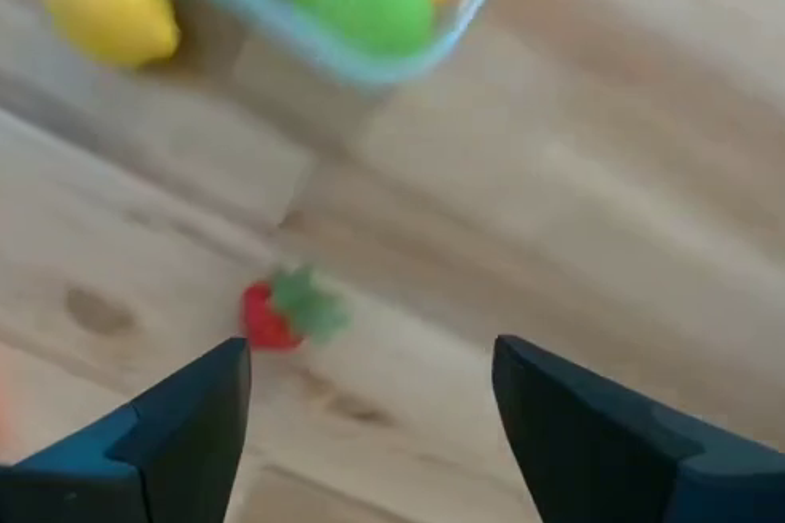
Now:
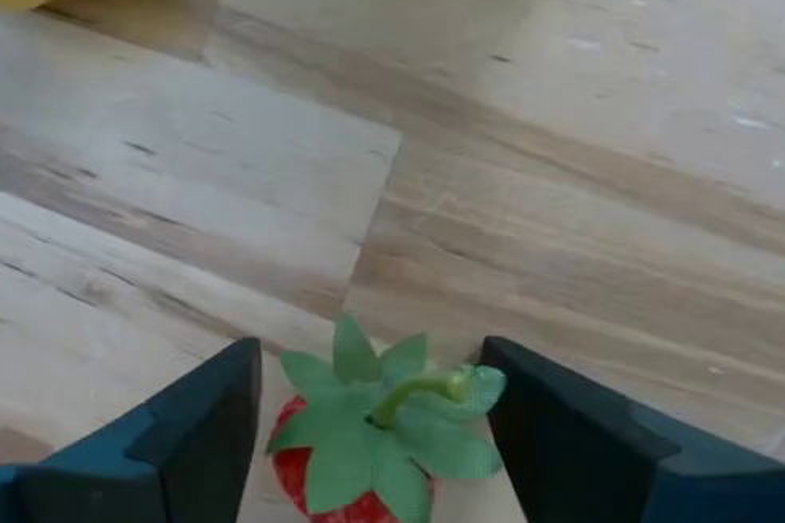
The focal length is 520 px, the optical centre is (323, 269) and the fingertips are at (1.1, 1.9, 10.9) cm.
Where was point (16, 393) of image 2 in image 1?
[84, 270]
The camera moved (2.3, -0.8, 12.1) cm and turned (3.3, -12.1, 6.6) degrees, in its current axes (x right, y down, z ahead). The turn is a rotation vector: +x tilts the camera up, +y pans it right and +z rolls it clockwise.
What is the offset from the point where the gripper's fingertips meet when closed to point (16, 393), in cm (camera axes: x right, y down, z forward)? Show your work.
In image 1: (84, 270)
Lens distortion: small
Corrected for the turn = (84, 270) rotated by (-3.3, 12.1, -6.6) degrees = (209, 319)
Disparity in x = 209 - 16 = 193 px
Pixels from centre = 209 - 323 = -114 px
Depth = (focal length * move right - pixels from centre * move ahead) / disparity = (520 * 2.3 - (-114) * 12.1) / 193 = (1196 - (-1379.4)) / 193 = 2575.4 / 193 = 13.3 cm
Right of the camera = (x - centre x) * depth / focal length = (16 - 323) * 13.3 / 520 = -7.9 cm
Down from the camera = (y - centre y) * depth / focal length = (393 - 269) * 13.3 / 520 = 3.2 cm
From the fingertips = (right, down, depth) - fingertips = (-7.9, 3.2, 13.3) - (1.1, 1.9, 10.9) = (-9.0, 1.3, 2.4) cm
Between the fingers? no
